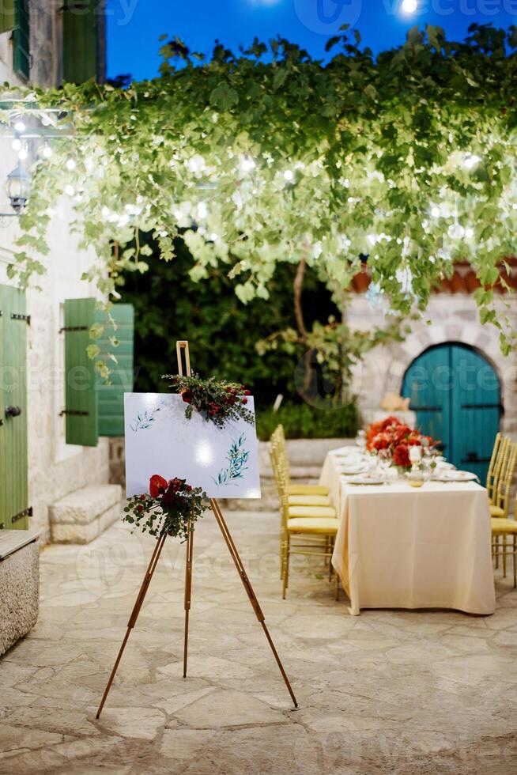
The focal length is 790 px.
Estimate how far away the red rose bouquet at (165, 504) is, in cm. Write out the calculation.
Edge pixels: (127, 497), (194, 523)
Actual size ≈ 31.8 cm
Size in the image = √((194 - 127)² + (523 - 497)²) = 72 px
Depth = focal length · actual size / size in the image = 790 · 31.8 / 72 = 348.9 cm
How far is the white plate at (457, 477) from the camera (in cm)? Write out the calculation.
Edge pixels: (430, 476), (476, 477)
Actual size ≈ 32.3 cm
Size in the image = √((476 - 430)² + (477 - 476)²) = 46 px
Depth = focal length · actual size / size in the image = 790 · 32.3 / 46 = 554.7 cm
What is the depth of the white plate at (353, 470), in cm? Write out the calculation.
Edge pixels: (341, 471), (365, 470)
Actual size ≈ 18.7 cm
Size in the image = √((365 - 341)² + (471 - 470)²) = 24 px
Depth = focal length · actual size / size in the image = 790 · 18.7 / 24 = 615.5 cm
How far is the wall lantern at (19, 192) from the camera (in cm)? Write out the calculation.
Edge pixels: (18, 163), (18, 215)
Actual size ≈ 33.6 cm
Size in the image = 215 - 163 = 52 px
Depth = focal length · actual size / size in the image = 790 · 33.6 / 52 = 510.5 cm
